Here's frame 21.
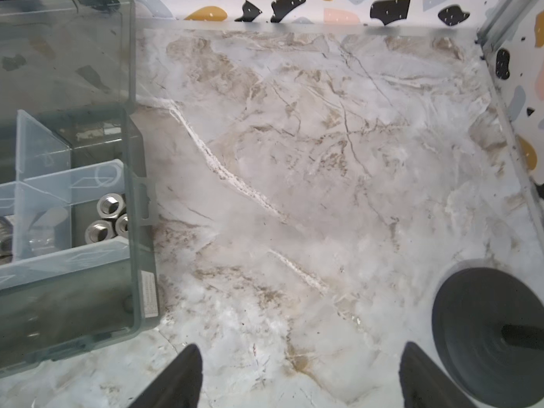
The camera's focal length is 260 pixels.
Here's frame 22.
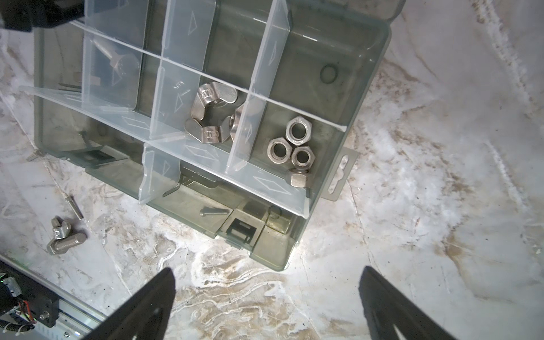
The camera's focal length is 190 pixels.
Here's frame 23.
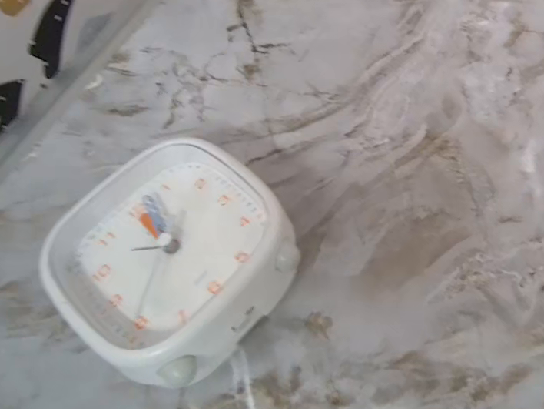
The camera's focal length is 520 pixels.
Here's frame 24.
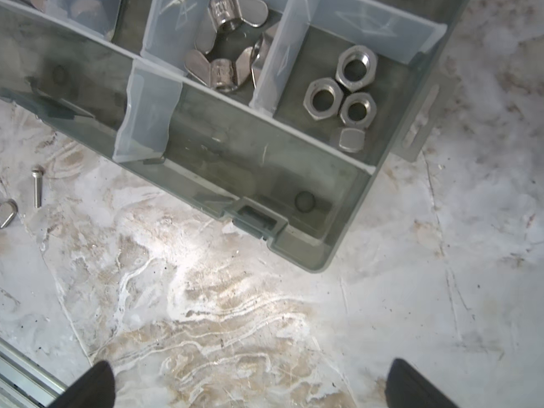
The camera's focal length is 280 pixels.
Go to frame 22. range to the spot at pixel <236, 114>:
0.182 m
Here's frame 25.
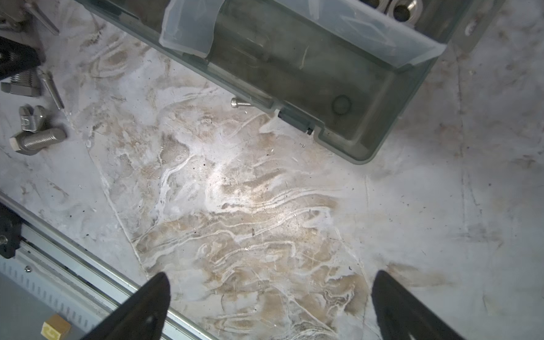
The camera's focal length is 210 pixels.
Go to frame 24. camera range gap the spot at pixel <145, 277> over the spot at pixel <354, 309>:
0.034 m
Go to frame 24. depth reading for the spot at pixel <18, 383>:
0.308 m
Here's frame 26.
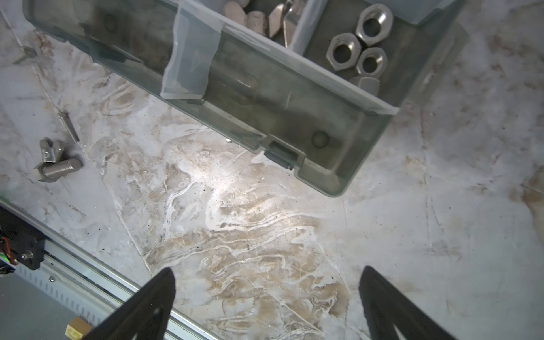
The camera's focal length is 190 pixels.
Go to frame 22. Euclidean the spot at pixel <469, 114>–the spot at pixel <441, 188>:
0.063 m
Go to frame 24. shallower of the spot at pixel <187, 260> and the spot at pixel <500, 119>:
the spot at pixel <500, 119>
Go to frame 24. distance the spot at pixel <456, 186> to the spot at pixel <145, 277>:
0.258 m
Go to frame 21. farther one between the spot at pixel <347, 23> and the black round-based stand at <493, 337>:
the spot at pixel <347, 23>
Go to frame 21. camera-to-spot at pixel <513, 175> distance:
0.279 m
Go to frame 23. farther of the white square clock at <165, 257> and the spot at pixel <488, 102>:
the spot at pixel <488, 102>
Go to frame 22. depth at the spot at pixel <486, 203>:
0.171 m
